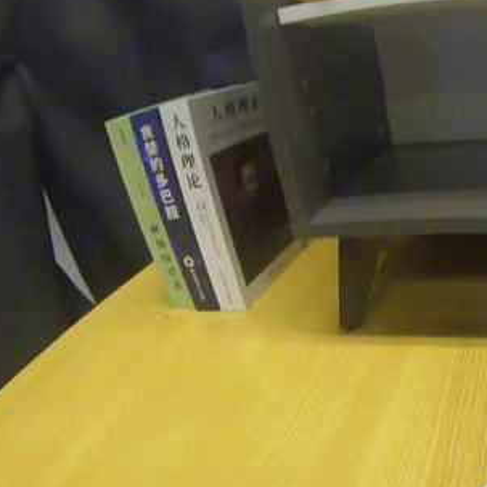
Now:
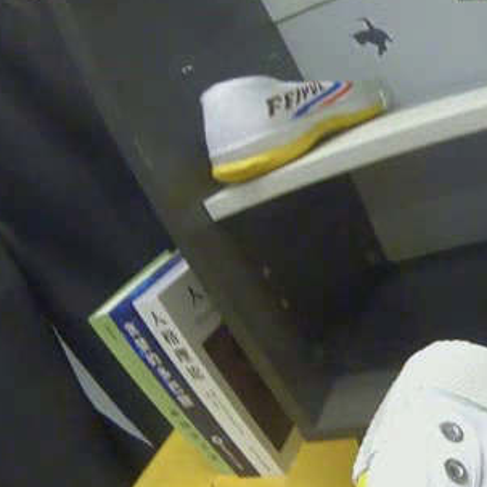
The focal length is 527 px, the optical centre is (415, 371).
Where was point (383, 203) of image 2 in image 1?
[403, 93]
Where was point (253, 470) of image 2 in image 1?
[214, 302]
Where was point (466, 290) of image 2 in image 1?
[464, 162]
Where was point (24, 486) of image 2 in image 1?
out of view
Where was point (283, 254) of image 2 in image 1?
[319, 82]
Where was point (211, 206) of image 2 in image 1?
[283, 13]
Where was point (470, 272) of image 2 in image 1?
[469, 154]
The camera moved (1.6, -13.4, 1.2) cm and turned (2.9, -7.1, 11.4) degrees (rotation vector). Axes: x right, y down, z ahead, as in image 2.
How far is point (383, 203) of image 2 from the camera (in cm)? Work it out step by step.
Same point in image 1: (403, 93)
Lens distortion: too large to triangulate
Depth by eye ≈ 53.2 cm
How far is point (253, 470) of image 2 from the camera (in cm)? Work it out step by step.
Same point in image 1: (214, 302)
Lens distortion: too large to triangulate
Depth by eye ≈ 51.6 cm
